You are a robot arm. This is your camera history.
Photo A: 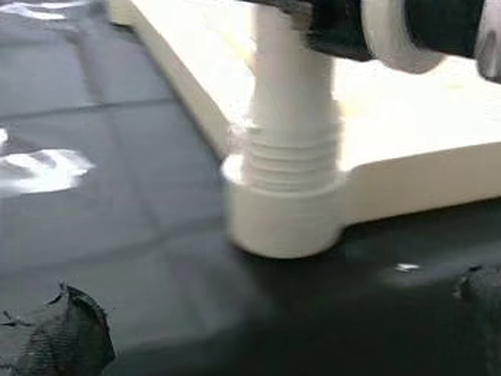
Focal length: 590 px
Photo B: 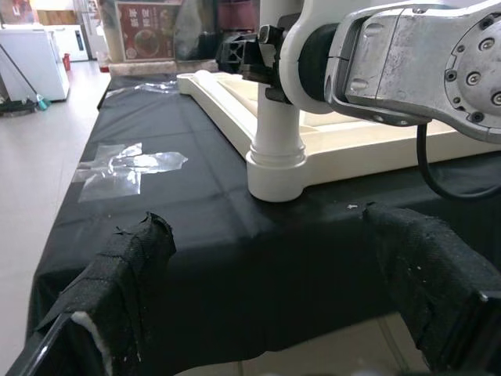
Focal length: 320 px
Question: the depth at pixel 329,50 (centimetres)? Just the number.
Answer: 19.6

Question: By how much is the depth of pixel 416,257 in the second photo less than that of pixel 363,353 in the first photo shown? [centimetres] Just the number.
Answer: 19.2

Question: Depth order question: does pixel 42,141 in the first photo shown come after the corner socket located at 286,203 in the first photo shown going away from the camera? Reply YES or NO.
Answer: YES

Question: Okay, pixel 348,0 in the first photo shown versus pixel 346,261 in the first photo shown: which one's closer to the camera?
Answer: pixel 348,0 in the first photo shown

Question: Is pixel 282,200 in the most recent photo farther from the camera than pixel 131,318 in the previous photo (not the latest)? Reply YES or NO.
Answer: YES

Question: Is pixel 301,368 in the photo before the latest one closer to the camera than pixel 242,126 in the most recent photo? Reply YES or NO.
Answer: YES

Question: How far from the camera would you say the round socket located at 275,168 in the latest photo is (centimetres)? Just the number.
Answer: 29.8

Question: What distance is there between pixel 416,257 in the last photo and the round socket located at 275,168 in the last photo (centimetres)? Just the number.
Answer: 22.4

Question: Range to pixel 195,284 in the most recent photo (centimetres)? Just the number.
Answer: 26.5

